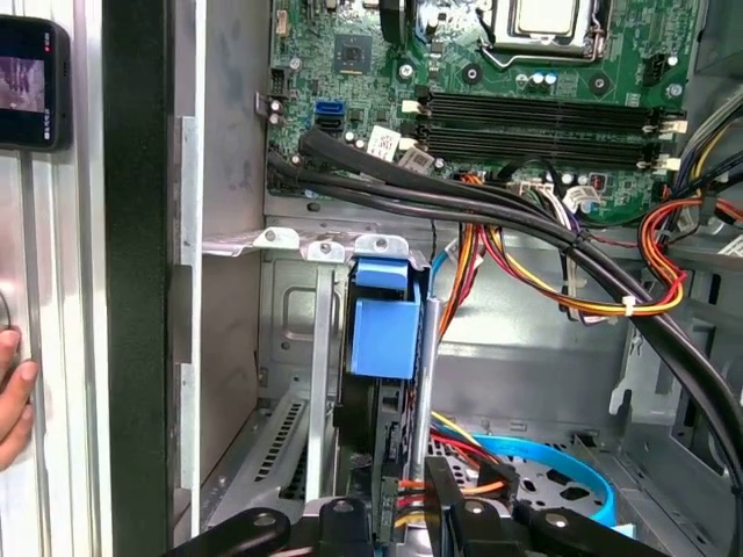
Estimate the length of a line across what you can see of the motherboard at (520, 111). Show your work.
True size ~ 23.6 cm
Edge pixels: (275, 111), (682, 111)
Apparent size = 682 - 275 = 407 px
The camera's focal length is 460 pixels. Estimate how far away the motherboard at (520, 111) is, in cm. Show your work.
Distance from the camera = focal length * true size / apparent size = 460 * 23.6 / 407 = 26.7 cm
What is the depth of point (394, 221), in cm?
29.5
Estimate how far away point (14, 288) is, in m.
0.326
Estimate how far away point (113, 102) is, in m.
0.130
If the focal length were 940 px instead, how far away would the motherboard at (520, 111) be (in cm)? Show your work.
Distance from the camera = focal length * true size / apparent size = 940 * 23.6 / 407 = 54.5 cm
